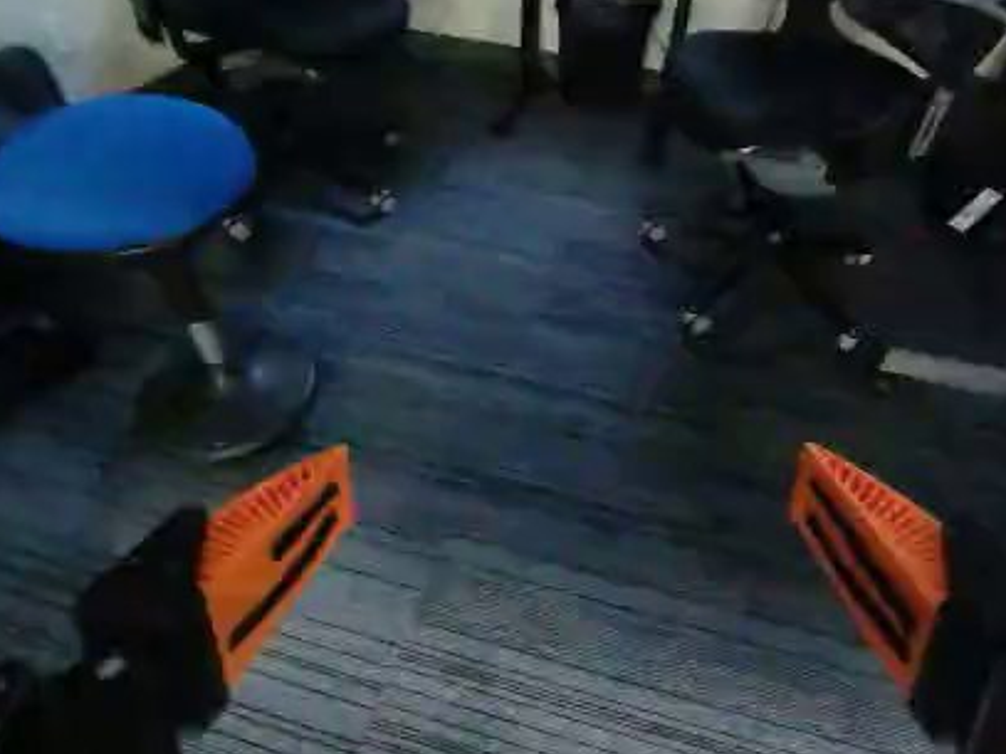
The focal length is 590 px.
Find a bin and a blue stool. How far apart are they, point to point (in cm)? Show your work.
Bin: pixel (606, 35), depth ~ 209.8 cm
Blue stool: pixel (119, 171), depth ~ 75.7 cm
Difference across the image ~ 111.6 cm
Depth difference = 209.8 - 75.7 = 134.1 cm
Straight-line distance = sqrt(difference across the image**2 + depth difference**2) = sqrt(111.6**2 + 134.1**2) = 174.5 cm
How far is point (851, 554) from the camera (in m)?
0.148
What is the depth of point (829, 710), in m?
0.859
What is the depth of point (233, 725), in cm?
79.8
